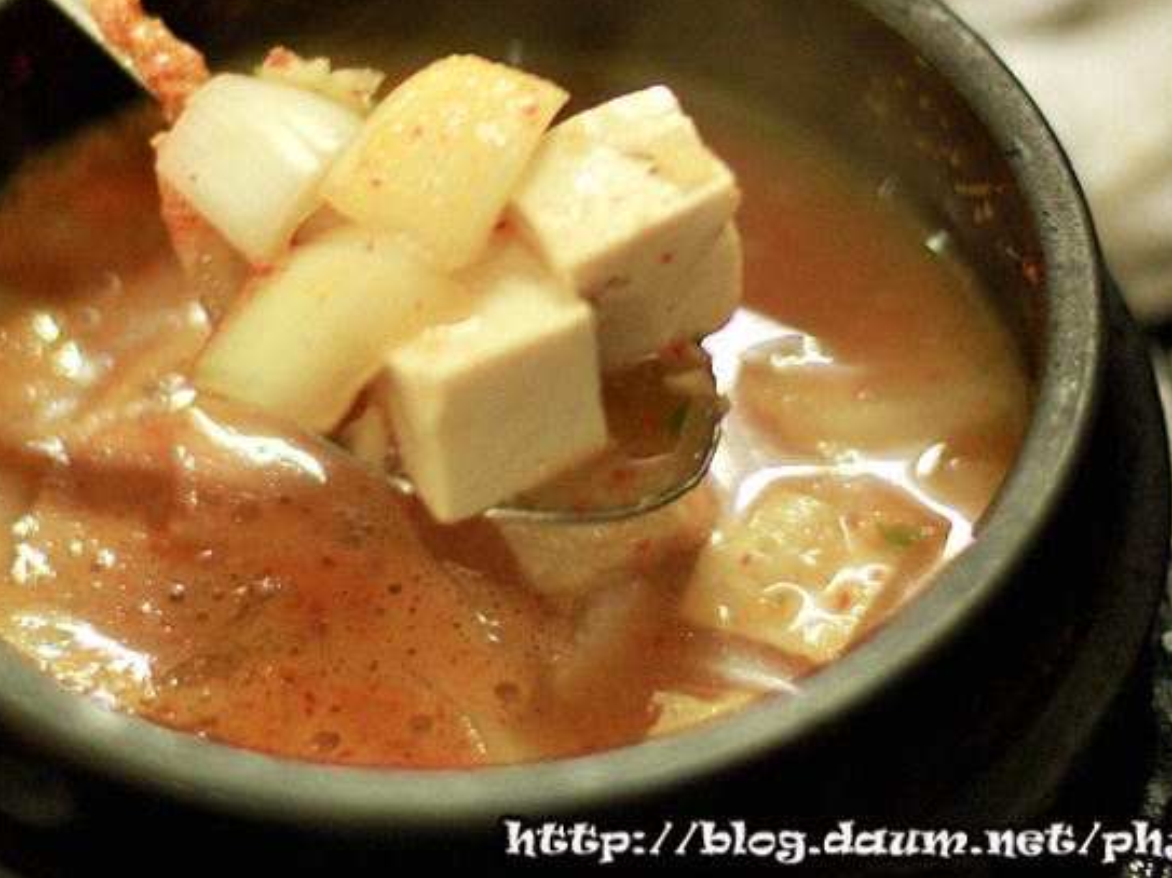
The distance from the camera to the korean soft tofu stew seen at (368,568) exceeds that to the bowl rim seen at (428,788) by 62mm.
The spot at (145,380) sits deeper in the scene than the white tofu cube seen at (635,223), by 59mm.
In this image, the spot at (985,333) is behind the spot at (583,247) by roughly 59mm.
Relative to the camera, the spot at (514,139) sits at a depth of 317mm.
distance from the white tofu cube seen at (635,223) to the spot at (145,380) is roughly 89mm
